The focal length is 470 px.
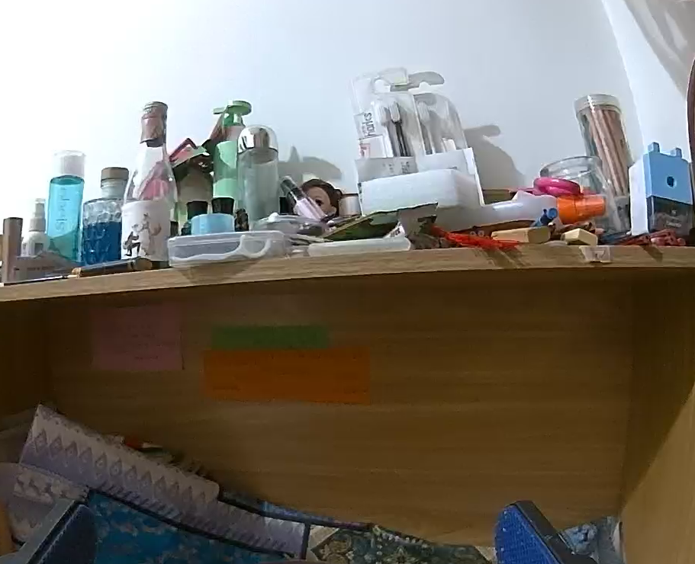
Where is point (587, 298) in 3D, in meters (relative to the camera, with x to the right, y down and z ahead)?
(0.271, 0.007, 0.486)

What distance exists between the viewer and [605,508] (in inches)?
18.09

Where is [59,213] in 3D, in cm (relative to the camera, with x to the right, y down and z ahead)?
(-32.8, -9.5, 47.5)

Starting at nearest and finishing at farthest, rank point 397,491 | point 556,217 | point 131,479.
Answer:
point 556,217
point 131,479
point 397,491

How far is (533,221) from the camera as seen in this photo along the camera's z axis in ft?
1.116

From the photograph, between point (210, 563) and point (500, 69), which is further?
point (500, 69)

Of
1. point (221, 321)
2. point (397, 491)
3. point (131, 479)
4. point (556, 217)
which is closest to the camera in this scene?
point (556, 217)

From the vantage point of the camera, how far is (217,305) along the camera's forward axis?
55.6cm

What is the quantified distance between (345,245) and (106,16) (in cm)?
67.4

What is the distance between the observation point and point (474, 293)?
509 millimetres

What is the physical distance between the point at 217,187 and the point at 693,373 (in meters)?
0.500

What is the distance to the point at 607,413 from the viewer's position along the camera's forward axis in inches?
18.57

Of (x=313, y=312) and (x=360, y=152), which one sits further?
(x=313, y=312)

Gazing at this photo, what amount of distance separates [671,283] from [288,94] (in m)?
0.487

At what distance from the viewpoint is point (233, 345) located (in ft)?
1.806

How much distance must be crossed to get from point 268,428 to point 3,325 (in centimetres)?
37.9

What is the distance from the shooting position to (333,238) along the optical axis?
34.9cm

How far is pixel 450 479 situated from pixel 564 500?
5.73 inches

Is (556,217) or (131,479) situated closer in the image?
(556,217)

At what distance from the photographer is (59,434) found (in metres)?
0.391

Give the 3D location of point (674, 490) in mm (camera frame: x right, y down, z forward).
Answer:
(314, 171, 331)

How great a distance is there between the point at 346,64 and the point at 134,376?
1.616 ft

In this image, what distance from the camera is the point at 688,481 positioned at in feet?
1.018
